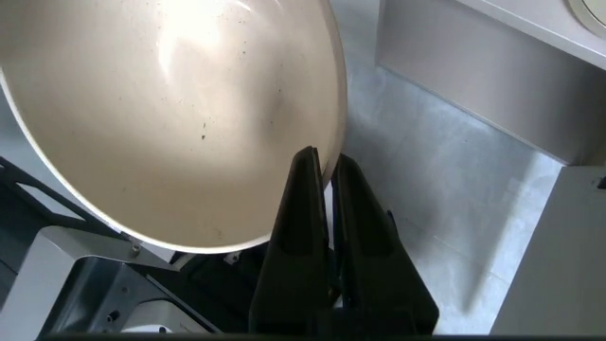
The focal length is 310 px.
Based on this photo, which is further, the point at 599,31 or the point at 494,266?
the point at 494,266

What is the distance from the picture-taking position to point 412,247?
681mm

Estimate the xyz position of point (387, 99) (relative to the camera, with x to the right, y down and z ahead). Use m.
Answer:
(0.189, -0.154, 0.671)

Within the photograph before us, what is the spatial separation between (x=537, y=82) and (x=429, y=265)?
1.338ft

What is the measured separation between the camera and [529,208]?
2.000 feet

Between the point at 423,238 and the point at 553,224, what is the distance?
9.47 inches

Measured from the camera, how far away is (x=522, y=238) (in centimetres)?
61.7

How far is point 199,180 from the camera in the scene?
186 mm

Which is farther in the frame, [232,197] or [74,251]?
[74,251]

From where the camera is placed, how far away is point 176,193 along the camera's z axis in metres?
0.181

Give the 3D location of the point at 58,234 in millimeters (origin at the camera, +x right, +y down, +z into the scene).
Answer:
(-231, 61, 291)

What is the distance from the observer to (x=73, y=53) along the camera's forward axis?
6.35 inches

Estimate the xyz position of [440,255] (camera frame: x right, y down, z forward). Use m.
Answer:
(0.301, 0.183, 0.663)

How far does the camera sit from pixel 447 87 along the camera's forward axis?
0.566 meters

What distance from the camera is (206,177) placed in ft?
0.611

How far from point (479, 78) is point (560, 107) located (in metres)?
0.136

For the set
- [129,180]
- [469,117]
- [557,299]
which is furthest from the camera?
[469,117]

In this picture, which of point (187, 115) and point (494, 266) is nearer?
point (187, 115)

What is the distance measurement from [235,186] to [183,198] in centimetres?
3.1

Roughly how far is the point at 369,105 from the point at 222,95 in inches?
21.77

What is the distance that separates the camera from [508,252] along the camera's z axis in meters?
0.625

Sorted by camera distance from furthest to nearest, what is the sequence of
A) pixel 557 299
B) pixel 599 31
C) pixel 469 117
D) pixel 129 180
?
pixel 469 117
pixel 557 299
pixel 599 31
pixel 129 180
